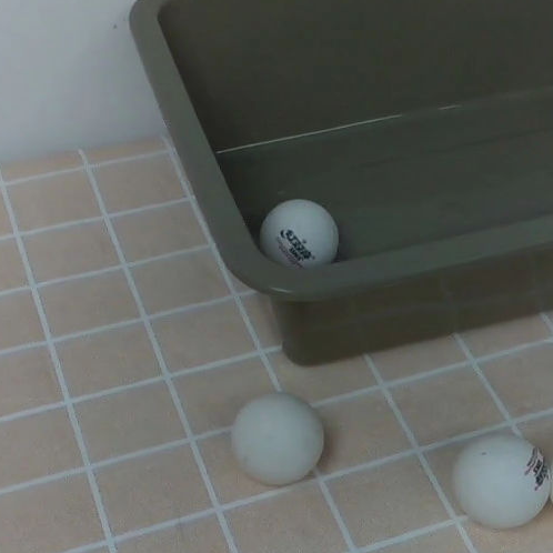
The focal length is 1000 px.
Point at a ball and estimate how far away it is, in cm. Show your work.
Position in the image: (502, 470)
Edge pixels: (494, 434), (507, 529)
Apparent size = √((507 - 494)² + (529 - 434)²) = 96 px
Real size ≈ 3.9 cm
Distance = focal length · real size / apparent size = 1000 · 3.9 / 96 = 40.6 cm
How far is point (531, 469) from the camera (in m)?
0.41
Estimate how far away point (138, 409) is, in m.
0.47
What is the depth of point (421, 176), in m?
0.57
